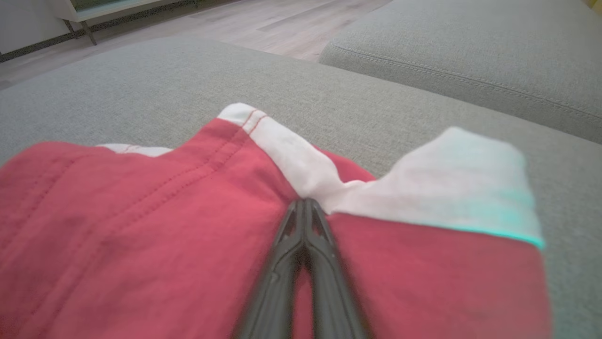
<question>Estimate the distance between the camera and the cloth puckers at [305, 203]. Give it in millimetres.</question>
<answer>89 mm</answer>
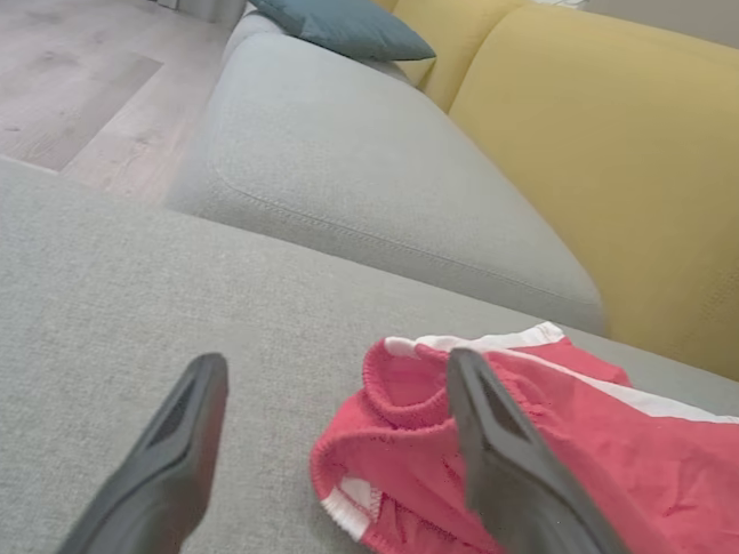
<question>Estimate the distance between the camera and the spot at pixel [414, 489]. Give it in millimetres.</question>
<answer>214 mm</answer>
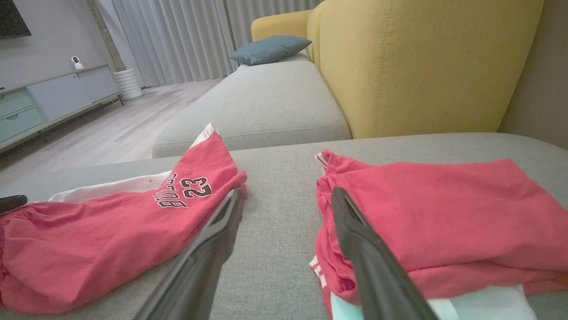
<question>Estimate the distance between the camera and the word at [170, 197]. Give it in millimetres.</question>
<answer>233 mm</answer>
